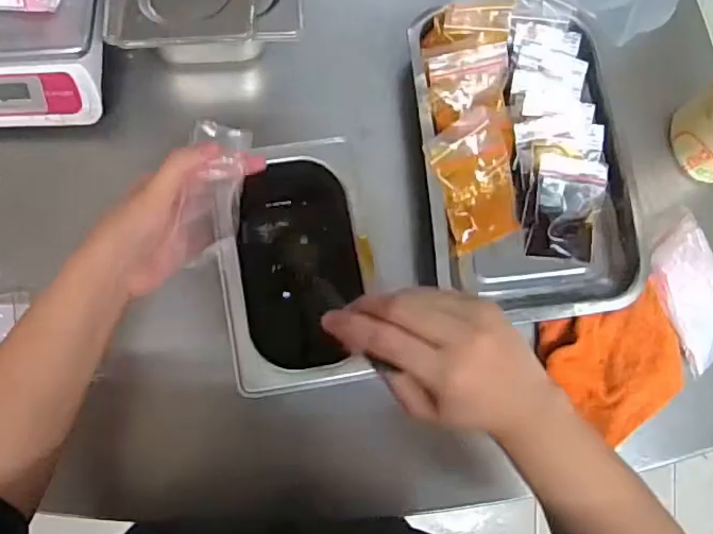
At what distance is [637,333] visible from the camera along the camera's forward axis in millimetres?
578

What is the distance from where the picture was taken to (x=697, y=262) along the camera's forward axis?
59.4cm

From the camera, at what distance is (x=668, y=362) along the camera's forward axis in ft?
1.88

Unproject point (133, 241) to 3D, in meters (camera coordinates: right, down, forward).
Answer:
(-0.138, -0.014, 0.391)

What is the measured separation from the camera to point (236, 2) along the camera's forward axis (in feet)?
1.59

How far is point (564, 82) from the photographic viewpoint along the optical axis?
0.59 m

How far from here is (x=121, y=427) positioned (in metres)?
0.60

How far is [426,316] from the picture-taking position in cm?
33.9

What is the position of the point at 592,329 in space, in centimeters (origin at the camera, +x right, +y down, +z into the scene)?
(21.7, 6.5, 57.5)

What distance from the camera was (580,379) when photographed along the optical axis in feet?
1.86

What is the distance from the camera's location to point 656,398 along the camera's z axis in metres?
0.58

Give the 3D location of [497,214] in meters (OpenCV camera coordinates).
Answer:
(0.127, -0.044, 0.577)
